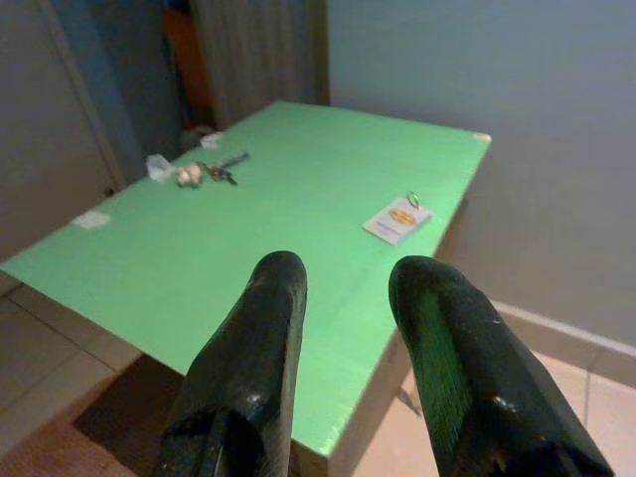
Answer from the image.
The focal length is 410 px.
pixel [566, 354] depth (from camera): 35 in.
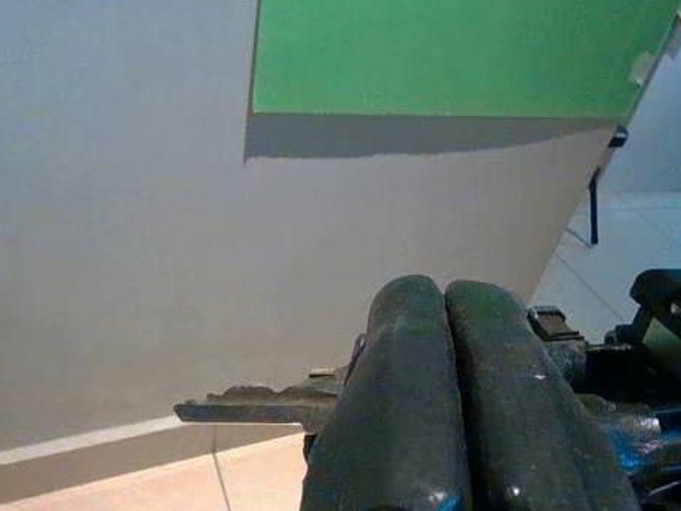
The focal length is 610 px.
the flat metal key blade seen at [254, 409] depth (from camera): 4 in.
